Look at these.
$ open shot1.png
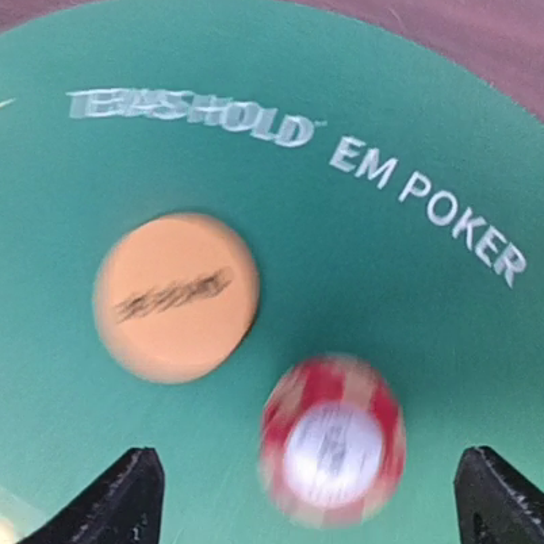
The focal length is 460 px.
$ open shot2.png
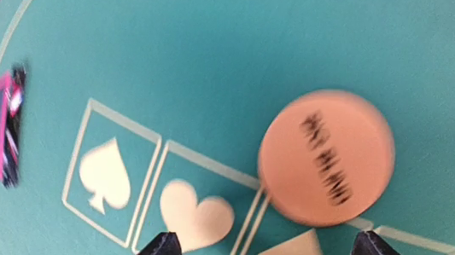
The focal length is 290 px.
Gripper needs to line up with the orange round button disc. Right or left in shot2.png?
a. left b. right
b. right
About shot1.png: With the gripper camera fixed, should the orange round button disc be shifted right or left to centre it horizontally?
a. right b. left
a. right
